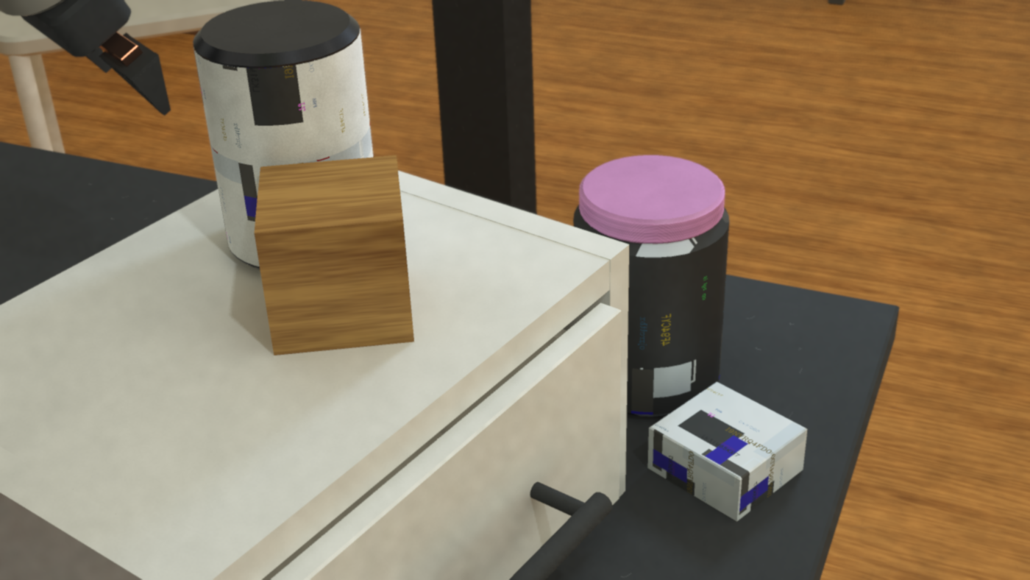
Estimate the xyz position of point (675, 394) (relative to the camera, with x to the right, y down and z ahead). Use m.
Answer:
(0.092, 0.060, 0.745)

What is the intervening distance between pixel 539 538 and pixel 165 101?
0.334 metres

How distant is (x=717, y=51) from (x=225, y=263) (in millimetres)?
2392

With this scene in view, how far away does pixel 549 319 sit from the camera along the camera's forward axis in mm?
580

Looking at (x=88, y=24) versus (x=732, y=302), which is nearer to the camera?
(x=88, y=24)

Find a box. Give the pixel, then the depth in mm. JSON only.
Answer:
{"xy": [727, 450], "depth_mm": 684}

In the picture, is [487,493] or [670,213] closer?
[487,493]

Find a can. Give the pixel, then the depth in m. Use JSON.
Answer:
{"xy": [278, 98], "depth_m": 0.557}

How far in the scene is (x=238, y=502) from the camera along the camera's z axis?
474 mm

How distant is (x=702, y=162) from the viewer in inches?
95.38

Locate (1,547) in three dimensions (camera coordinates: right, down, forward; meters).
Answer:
(-0.201, 0.101, 0.507)

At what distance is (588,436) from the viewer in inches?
24.38

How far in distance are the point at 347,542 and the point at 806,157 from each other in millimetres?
2064

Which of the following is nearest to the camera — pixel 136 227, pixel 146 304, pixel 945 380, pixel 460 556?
pixel 460 556

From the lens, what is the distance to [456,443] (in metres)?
0.528

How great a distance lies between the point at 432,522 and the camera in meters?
0.525

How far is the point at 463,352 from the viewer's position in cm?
55.0

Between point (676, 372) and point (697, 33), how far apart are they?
234.8 cm

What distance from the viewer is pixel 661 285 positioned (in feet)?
2.307
